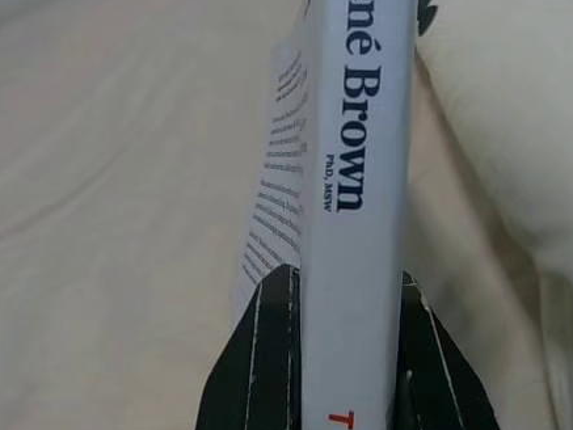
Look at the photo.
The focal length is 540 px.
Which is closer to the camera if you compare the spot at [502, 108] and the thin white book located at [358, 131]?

The thin white book located at [358, 131]

